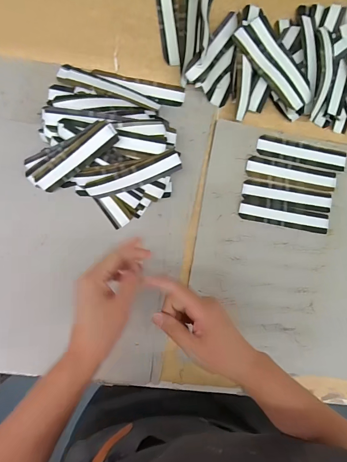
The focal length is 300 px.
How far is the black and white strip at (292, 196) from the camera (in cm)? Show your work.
Edge pixels: (242, 186), (330, 204)
Real span ≈ 14.2 cm
Apparent span = sqrt((330 - 242)^2 + (204 - 186)^2) = 90 px
Distance = focal length * real span / apparent span = 300 * 14.2 / 90 = 47.3 cm
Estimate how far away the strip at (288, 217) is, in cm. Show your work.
Edge pixels: (238, 209), (328, 227)
Real span ≈ 14.3 cm
Apparent span = sqrt((328 - 238)^2 + (227 - 209)^2) = 92 px
Distance = focal length * real span / apparent span = 300 * 14.3 / 92 = 46.6 cm
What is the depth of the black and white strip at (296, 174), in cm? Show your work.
Edge pixels: (247, 162), (336, 181)
Real span ≈ 14.2 cm
Apparent span = sqrt((336 - 247)^2 + (181 - 162)^2) = 91 px
Distance = focal length * real span / apparent span = 300 * 14.2 / 91 = 46.8 cm
